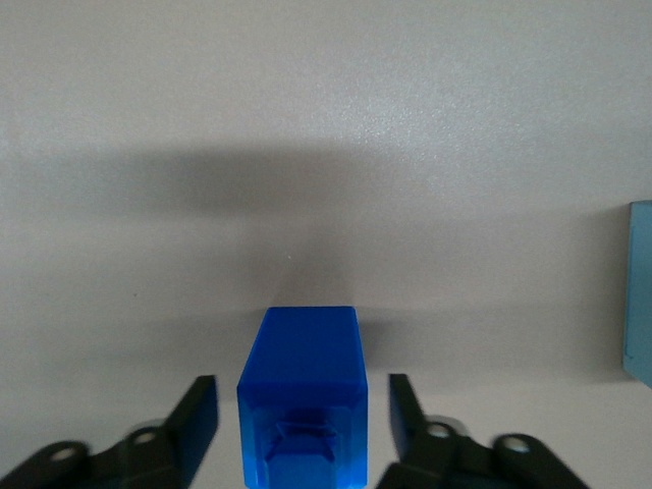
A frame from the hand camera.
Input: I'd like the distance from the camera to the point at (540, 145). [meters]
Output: ~0.184 meters
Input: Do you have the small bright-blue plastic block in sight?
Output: Yes
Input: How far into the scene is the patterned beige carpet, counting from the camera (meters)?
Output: Not in frame
